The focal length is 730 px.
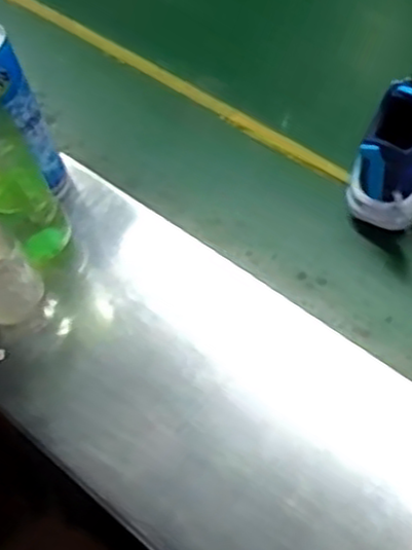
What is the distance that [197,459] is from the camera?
0.599 m

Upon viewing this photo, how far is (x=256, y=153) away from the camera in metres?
0.845

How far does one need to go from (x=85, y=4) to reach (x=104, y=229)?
1.822 feet

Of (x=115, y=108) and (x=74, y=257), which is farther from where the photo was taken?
(x=115, y=108)

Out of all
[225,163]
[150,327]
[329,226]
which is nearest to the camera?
[150,327]

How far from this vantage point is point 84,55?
3.270 ft

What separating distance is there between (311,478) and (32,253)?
0.350 metres

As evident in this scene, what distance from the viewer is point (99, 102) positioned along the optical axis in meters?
0.938

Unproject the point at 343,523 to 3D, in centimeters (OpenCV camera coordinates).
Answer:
(10.2, 18.5, 53.5)

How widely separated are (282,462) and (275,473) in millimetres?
10

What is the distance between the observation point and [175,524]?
1.884 ft

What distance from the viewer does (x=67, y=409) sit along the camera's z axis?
0.655 meters

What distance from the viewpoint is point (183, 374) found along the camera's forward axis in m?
0.653

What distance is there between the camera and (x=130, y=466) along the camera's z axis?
2.015 ft

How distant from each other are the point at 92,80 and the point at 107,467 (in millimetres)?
532

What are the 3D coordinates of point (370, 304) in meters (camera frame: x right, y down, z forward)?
(0.161, 0.029, 0.704)

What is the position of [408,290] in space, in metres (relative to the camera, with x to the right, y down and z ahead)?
(0.201, 0.016, 0.710)

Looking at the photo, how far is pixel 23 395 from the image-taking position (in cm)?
68.1

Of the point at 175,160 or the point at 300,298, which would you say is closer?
the point at 300,298

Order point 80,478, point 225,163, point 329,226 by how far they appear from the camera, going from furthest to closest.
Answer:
point 225,163 → point 329,226 → point 80,478

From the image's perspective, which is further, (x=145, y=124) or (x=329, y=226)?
(x=145, y=124)

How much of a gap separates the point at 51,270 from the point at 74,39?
1.329ft

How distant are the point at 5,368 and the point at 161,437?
0.576 feet
